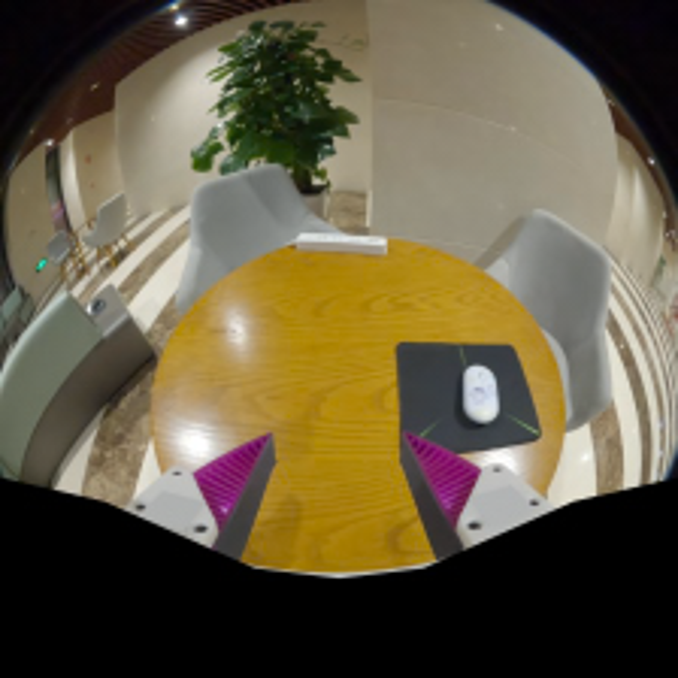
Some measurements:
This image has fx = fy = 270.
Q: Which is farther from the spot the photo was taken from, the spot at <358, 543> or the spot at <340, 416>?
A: the spot at <340, 416>
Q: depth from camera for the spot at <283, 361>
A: about 44cm
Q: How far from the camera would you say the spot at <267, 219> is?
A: about 114cm
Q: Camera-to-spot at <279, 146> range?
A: about 120cm
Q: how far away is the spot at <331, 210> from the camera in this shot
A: about 279cm
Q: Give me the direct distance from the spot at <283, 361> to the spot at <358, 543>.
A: about 31cm
